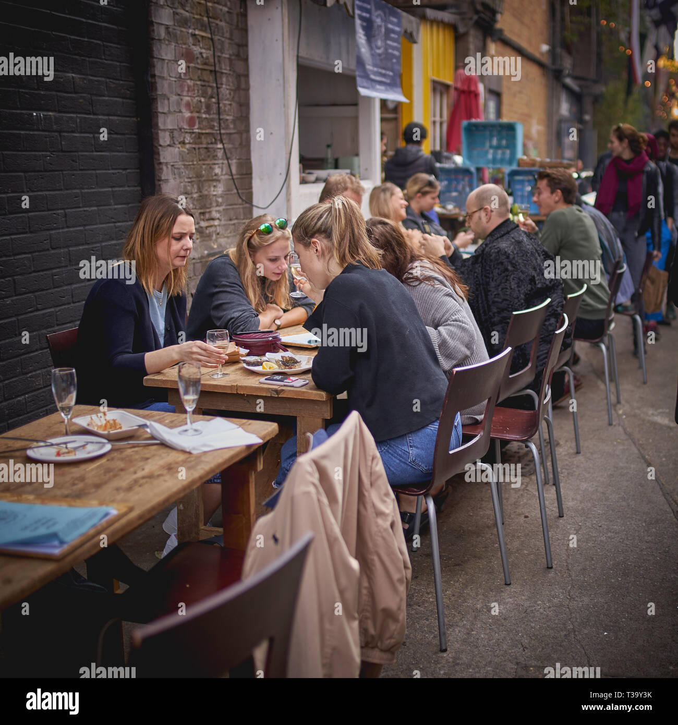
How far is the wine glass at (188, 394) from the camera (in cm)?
225.4
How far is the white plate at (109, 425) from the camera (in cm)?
235.7
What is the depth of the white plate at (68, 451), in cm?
213.3
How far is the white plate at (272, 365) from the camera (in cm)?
306.1
